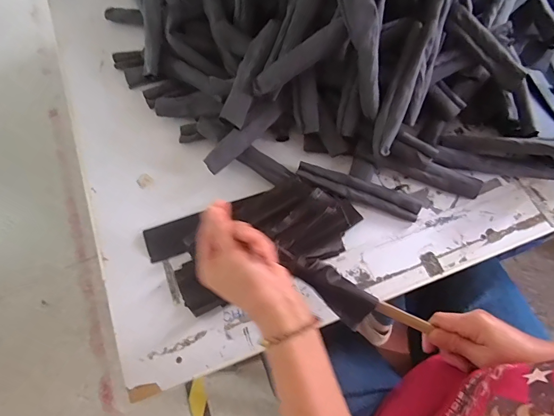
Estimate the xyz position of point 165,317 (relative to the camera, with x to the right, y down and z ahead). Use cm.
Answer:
(-15.2, 14.9, 50.6)

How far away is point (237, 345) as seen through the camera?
1.598 ft

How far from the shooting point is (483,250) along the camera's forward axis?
52.7 cm

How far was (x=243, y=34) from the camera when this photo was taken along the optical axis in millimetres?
609

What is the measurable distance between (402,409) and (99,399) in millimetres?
1111

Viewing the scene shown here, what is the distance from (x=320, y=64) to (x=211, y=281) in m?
0.338

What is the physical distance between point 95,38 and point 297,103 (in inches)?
18.04

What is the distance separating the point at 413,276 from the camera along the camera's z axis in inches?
20.16

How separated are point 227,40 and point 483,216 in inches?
18.92

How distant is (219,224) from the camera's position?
386mm

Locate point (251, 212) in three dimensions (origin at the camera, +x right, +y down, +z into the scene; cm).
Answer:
(-3.5, 0.6, 52.2)

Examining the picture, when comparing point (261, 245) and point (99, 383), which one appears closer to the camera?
point (261, 245)

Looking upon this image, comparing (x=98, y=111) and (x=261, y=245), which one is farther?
(x=98, y=111)

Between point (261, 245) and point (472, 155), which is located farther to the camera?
point (472, 155)

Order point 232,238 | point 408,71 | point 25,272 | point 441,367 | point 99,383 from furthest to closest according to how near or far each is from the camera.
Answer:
point 25,272
point 99,383
point 408,71
point 441,367
point 232,238

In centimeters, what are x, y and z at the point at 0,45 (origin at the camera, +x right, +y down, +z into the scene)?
(-134.2, -78.9, 181.3)

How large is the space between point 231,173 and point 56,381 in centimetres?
111.4

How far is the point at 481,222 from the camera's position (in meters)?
0.543

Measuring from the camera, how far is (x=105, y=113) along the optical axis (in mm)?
653

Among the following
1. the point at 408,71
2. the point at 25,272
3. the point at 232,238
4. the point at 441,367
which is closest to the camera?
the point at 232,238

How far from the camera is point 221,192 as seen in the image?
570mm

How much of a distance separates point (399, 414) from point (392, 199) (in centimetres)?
27.4

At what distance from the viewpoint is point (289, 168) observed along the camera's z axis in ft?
1.914
